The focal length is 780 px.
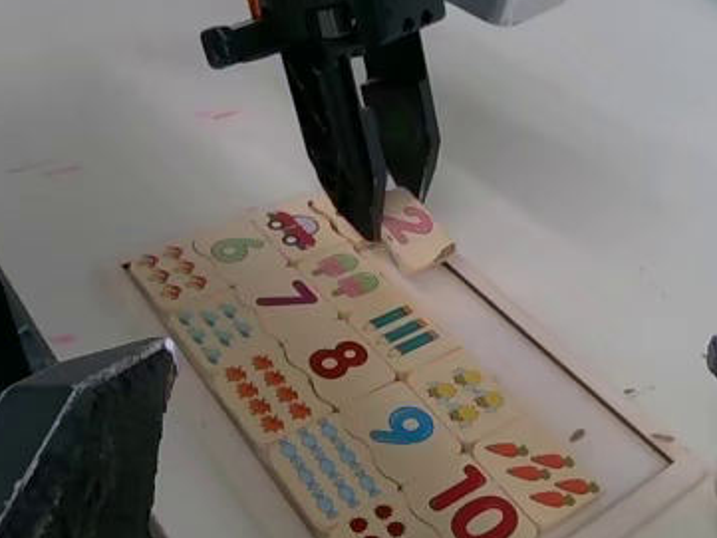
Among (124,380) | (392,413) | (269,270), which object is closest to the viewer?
(124,380)

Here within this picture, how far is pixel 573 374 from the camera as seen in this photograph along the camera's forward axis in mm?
274

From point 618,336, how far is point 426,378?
0.266 feet

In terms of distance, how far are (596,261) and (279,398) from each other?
153 mm

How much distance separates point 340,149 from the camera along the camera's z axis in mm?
282

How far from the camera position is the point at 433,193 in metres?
0.36

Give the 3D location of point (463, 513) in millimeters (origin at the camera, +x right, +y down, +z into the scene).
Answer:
(31, 72, 224)

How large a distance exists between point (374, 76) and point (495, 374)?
128mm

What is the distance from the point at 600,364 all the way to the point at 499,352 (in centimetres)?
3.7

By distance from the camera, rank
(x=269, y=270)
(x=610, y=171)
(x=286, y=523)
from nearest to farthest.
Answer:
(x=286, y=523) < (x=269, y=270) < (x=610, y=171)

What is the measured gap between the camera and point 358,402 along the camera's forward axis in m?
0.25

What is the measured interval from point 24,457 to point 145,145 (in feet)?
1.08

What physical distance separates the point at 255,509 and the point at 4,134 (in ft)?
0.81

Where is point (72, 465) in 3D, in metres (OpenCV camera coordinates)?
(-0.026, 0.018, 0.070)

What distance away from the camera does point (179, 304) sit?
0.940 feet

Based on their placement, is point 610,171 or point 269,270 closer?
point 269,270

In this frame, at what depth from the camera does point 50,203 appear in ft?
1.10

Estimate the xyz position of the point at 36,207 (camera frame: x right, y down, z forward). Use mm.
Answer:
(-137, -26, 335)

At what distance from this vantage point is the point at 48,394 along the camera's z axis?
0.07m

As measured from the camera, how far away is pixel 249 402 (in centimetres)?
25.2

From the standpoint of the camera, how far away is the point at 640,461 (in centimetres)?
24.5

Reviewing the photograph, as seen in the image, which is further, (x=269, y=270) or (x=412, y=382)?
(x=269, y=270)

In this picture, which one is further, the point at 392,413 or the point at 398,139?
the point at 398,139
